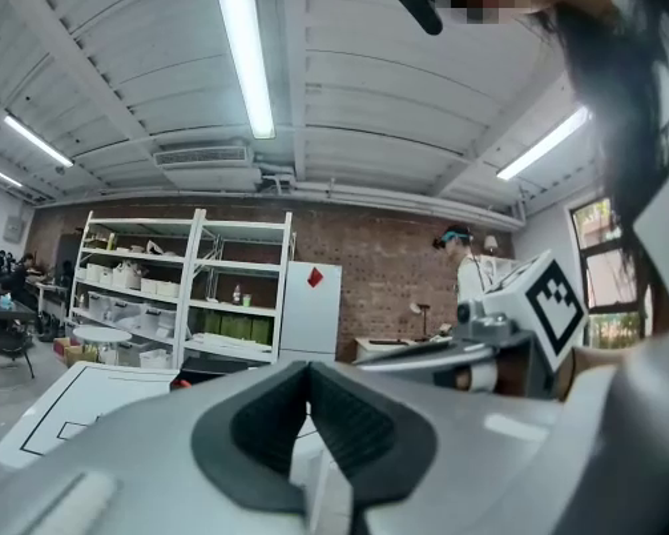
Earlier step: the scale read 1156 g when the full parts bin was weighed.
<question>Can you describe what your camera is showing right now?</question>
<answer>My dark gripper fingers are in the foreground of a workshop-like room with white shelving, a brick wall, long ceiling lights, a black-and-white square marker and a person standing toward the right.</answer>
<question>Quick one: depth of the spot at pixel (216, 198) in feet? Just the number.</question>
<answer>8.4</answer>
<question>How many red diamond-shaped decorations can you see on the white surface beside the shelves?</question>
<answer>There is one red diamond-shaped decoration there.</answer>
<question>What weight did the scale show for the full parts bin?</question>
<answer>The scale showed 1156 g.</answer>
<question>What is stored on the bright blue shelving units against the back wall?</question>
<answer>The shelving units are actually white, and they hold bins, containers and other assorted items.</answer>
